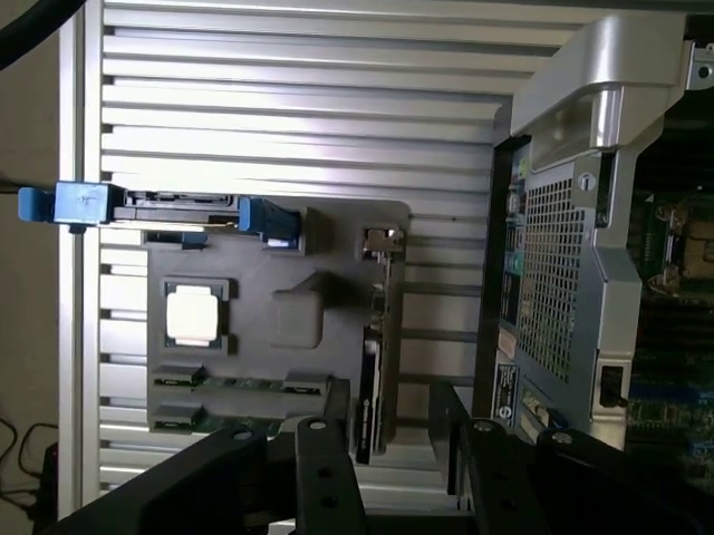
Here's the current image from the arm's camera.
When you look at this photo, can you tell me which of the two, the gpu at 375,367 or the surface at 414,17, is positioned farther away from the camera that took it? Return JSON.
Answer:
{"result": "surface at 414,17"}
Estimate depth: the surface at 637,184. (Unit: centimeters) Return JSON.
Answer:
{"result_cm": 33.8}
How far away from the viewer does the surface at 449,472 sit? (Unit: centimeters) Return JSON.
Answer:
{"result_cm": 11.5}
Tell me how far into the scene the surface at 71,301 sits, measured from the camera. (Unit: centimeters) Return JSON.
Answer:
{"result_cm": 38.1}
